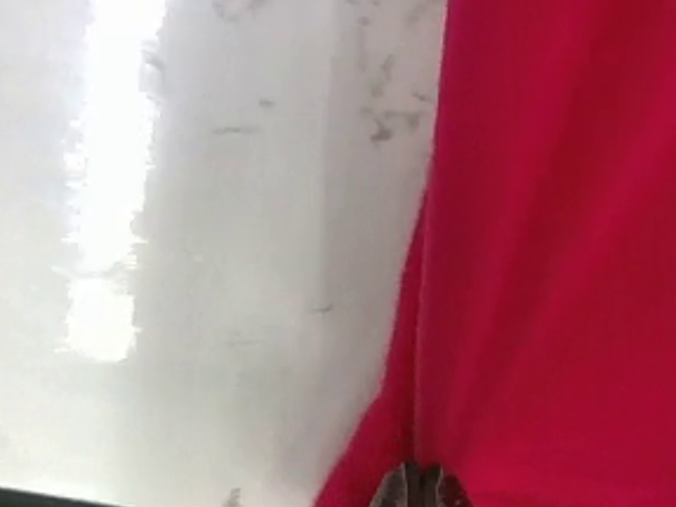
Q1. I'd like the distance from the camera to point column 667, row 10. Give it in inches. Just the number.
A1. 5.4

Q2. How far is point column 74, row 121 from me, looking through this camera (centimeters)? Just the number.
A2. 15.1

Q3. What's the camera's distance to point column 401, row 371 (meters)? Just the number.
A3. 0.160

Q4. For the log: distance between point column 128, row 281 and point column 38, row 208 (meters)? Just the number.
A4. 0.018

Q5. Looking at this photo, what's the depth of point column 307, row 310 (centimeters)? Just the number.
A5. 15.9

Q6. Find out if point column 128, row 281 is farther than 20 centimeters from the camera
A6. No

